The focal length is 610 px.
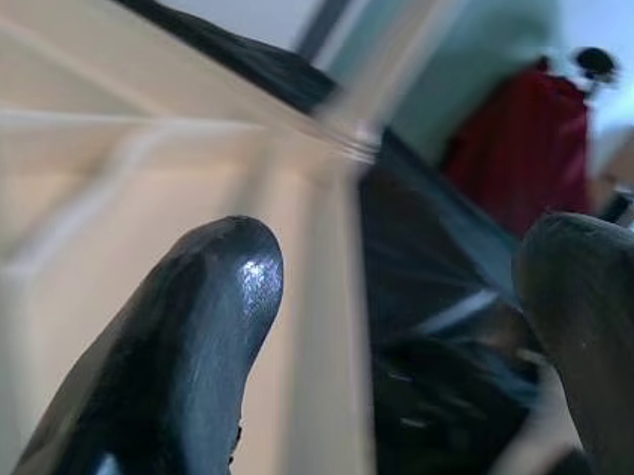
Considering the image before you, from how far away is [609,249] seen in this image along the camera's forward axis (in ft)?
0.25

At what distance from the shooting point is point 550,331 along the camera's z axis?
8.9 cm

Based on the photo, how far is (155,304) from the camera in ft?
0.23

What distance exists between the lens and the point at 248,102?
1.325 ft

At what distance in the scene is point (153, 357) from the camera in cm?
6.3

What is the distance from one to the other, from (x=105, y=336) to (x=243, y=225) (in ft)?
0.11

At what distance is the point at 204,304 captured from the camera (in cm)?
7.1

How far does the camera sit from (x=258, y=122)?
0.40m

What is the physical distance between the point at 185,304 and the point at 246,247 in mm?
22

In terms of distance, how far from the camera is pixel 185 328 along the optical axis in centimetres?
6.7

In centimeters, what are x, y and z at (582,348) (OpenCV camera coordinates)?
(3.5, 1.5, 7.9)

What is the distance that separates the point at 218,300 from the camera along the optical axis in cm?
7.4

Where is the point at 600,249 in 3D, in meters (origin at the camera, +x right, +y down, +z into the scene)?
(0.037, 0.002, 0.078)

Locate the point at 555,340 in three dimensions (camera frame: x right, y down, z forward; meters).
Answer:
(0.035, 0.015, 0.087)
